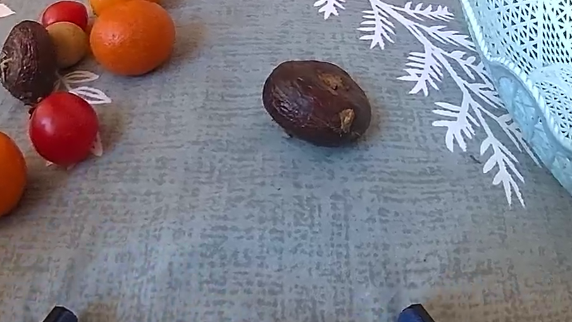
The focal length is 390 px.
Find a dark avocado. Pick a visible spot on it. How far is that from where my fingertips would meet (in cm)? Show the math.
Where the fingertips would meet: pixel (236, 309), depth ≈ 12.9 cm
Dark avocado: pixel (316, 102), depth ≈ 12.4 cm
Ahead = object depth - fingertip depth = 12.4 - 12.9 = -0.5 cm
Right of the fingertips ≈ 2.6 cm
Down from the fingertips ≈ -7.0 cm
Distance = √(ahead² + right² + down²) = √((-0.5)² + 2.6² + (-7.0)²) = 7.5 cm
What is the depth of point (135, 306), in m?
0.115
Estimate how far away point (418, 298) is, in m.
0.111
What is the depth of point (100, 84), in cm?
17.5
